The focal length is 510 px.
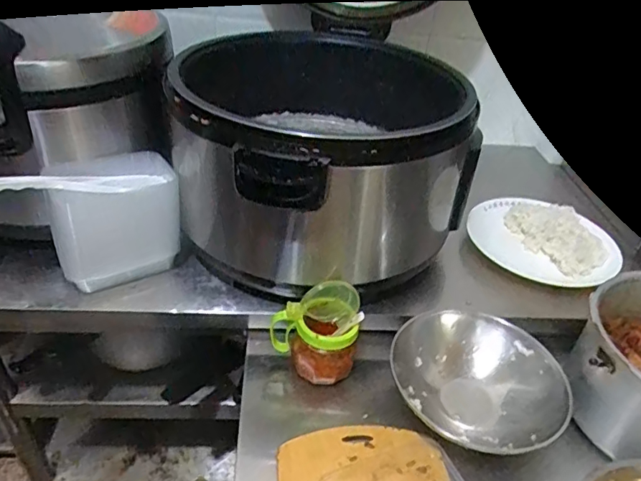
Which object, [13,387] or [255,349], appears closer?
[255,349]

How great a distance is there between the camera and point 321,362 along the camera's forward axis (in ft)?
2.201

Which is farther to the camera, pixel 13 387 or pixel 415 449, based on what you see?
pixel 13 387

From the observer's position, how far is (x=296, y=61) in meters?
0.895

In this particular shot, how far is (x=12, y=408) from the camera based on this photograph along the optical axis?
2.693ft

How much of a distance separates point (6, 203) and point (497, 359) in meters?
0.629

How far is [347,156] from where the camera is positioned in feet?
1.839

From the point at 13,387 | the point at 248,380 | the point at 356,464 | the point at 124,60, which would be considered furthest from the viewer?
the point at 13,387

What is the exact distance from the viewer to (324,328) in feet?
1.985

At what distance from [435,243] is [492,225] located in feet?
0.638

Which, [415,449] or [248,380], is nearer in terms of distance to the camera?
[415,449]

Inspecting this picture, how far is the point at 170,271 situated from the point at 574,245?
0.618 metres

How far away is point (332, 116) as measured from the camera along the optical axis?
0.916 metres

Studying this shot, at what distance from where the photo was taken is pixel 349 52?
871mm

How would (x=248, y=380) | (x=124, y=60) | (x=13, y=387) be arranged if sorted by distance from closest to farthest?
1. (x=124, y=60)
2. (x=248, y=380)
3. (x=13, y=387)

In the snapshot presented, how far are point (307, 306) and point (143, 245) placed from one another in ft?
1.137

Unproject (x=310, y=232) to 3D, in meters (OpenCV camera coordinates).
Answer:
(-0.013, -0.010, 0.684)

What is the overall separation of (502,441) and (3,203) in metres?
0.651

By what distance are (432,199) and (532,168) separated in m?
0.605

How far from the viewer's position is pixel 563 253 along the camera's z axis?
808 mm

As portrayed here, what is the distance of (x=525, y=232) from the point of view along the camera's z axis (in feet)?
2.802

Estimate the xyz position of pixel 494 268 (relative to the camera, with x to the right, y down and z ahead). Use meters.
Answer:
(0.280, 0.046, 0.827)

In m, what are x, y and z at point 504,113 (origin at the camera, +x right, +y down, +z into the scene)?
(0.399, -0.276, 1.114)
